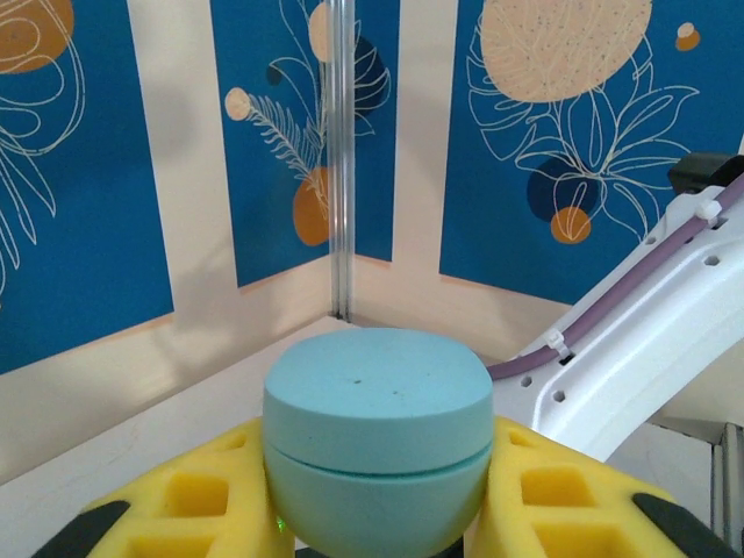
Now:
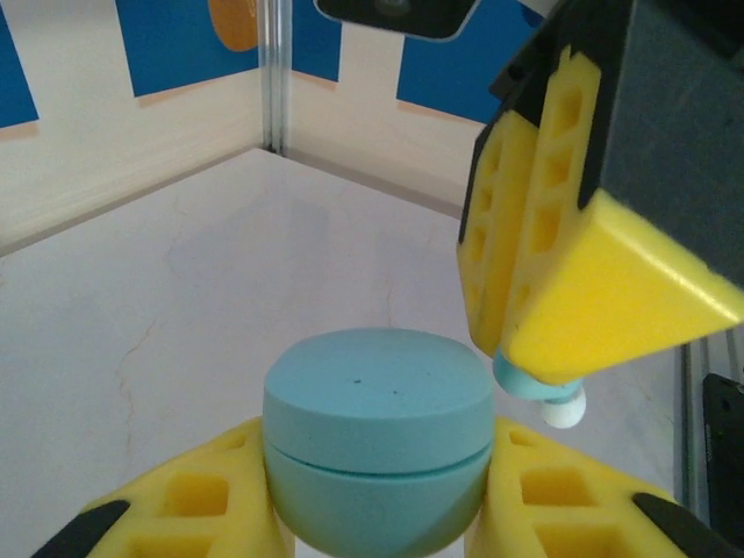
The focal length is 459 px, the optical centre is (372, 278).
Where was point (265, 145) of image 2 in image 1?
[334, 313]
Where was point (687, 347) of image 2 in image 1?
[725, 494]
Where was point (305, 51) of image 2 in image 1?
[365, 240]
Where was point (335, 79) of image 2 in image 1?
[389, 260]
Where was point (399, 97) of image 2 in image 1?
[441, 272]
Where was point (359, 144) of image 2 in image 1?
[411, 309]
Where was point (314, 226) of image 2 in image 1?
hidden
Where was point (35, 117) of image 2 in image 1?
[171, 310]
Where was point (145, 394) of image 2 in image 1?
hidden
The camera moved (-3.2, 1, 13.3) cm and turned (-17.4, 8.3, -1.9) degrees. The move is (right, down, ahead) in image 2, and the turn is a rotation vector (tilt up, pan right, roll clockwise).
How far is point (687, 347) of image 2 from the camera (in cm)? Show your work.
In image 1: (725, 494)
Lens distortion: small
Without the rotation = (725, 494) rotated by (17.4, -8.3, 1.9) degrees = (601, 338)
Shift in x = 601 − 687 = -86 px
Pixels from centre = 601 − 372 = 229 px
Depth = (focal length × move right − pixels from centre × move ahead) ÷ shift = (459 × (-3.2) − 229 × 13.3) ÷ (-86) = (-1468.8 − 3045.7) ÷ (-86) = -4514.5 ÷ (-86) = 52.5 cm
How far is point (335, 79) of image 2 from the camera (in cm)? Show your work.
In image 1: (389, 260)
Lens distortion: small
Without the rotation = (389, 260) rotated by (17.4, -8.3, 1.9) degrees = (324, 113)
Shift in y = 113 − 79 = 34 px
Pixels from centre = 113 − 278 = -165 px
Depth = (focal length × move down − pixels from centre × move ahead) ÷ shift = (459 × 1 − (-165) × 13.3) ÷ 34 = (459 − (-2194.5)) ÷ 34 = 2653.5 ÷ 34 = 78.0 cm
